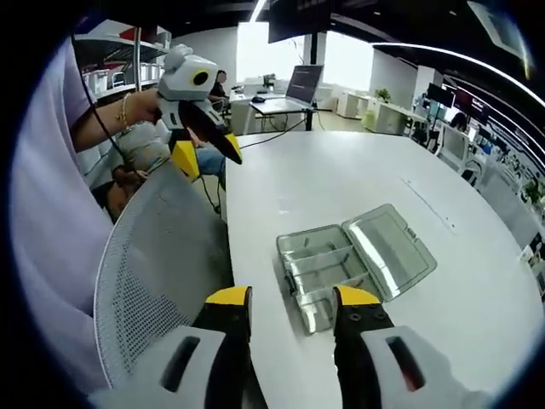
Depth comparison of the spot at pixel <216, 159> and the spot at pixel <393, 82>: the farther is the spot at pixel <393, 82>.
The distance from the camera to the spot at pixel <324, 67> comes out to 671 mm.
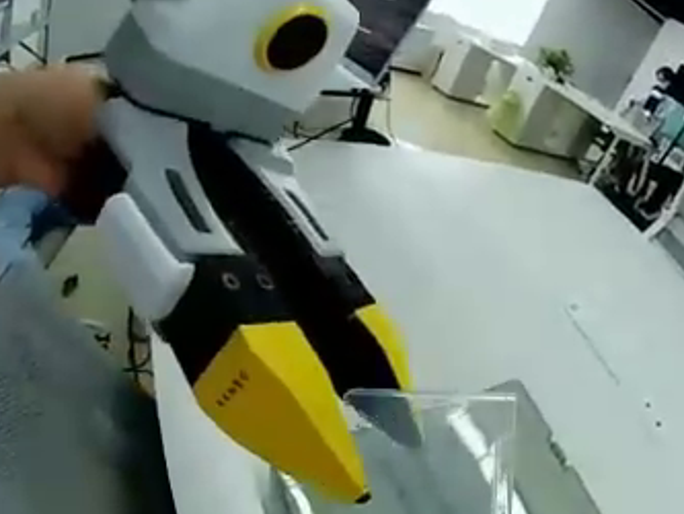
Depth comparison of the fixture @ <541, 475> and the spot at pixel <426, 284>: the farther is the spot at pixel <426, 284>.
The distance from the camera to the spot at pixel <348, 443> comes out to 101 mm.
